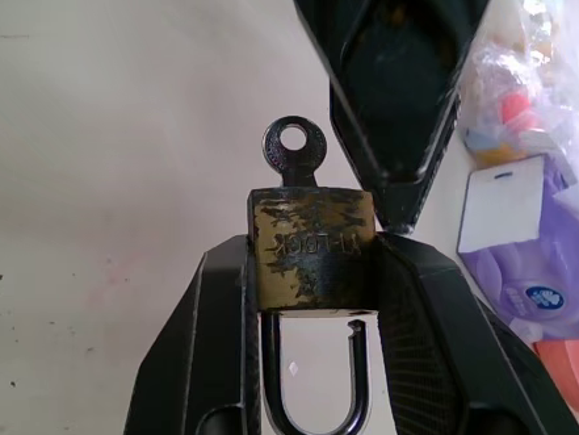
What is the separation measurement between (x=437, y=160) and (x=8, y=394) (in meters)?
0.126

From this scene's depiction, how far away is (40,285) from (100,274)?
0.073 ft

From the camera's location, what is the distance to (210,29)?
0.249 meters

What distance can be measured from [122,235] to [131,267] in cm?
1.2

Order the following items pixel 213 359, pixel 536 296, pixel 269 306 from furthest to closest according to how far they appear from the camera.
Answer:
pixel 536 296 > pixel 269 306 > pixel 213 359

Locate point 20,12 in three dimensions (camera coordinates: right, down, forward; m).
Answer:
(-0.092, -0.070, 0.170)

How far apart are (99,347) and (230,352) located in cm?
11.5

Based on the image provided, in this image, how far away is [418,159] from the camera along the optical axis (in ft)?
0.306

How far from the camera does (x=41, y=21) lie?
176 mm

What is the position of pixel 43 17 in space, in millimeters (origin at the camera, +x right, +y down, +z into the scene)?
(-87, -71, 177)

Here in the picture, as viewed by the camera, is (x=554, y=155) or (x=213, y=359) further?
(x=554, y=155)

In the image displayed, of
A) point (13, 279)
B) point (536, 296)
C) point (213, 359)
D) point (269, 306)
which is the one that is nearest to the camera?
point (213, 359)

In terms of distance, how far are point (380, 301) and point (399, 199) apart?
19 mm

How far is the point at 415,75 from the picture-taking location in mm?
86

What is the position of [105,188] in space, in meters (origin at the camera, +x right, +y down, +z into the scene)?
(-0.066, -0.010, 0.180)

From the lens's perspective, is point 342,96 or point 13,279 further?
point 13,279

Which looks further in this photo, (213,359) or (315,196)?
(315,196)

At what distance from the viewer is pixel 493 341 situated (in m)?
0.066

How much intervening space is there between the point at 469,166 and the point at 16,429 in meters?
0.462

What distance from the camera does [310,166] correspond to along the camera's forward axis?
0.107m

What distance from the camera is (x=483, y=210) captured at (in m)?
0.457

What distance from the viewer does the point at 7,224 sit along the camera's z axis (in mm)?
147

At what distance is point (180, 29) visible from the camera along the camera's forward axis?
0.762 ft
